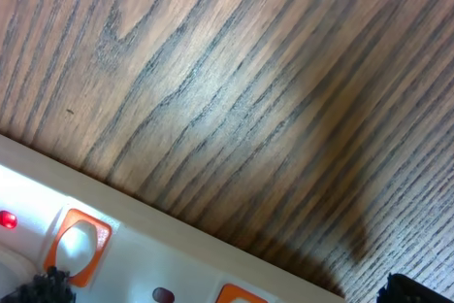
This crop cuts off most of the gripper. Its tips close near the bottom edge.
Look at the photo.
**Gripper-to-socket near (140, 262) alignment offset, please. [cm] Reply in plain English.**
2.9cm to the left and 0.5cm up to line up with the socket near (140, 262).

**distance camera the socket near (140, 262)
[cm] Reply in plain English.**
Somewhere near 9.7cm.

